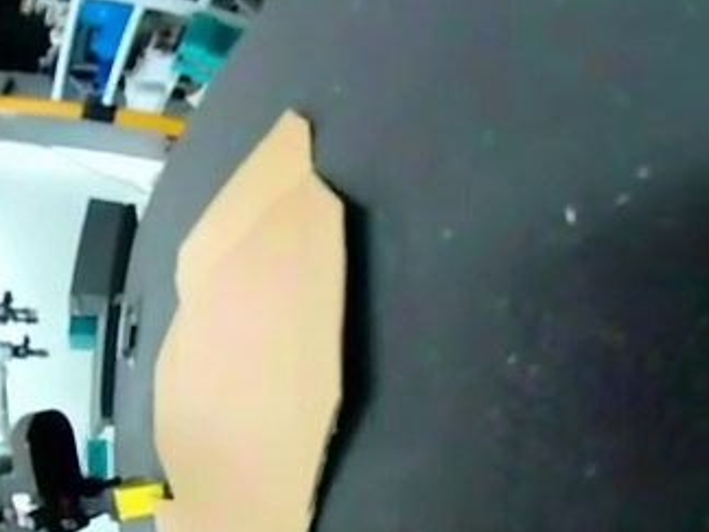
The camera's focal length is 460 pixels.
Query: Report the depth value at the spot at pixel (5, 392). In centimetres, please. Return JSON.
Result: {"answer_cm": 171.2}
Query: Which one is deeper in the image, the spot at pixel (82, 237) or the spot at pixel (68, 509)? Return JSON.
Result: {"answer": "spot at pixel (82, 237)"}
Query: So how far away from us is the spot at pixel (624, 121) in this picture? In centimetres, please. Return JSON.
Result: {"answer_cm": 7.6}
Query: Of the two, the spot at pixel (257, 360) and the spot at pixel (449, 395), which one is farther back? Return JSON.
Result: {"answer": "spot at pixel (257, 360)"}
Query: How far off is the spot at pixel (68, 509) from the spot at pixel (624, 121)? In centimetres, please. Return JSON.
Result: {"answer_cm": 41.8}
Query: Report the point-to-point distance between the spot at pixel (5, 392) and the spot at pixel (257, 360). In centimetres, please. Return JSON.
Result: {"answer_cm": 231.8}
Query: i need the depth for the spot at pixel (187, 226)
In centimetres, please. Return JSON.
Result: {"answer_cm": 37.5}
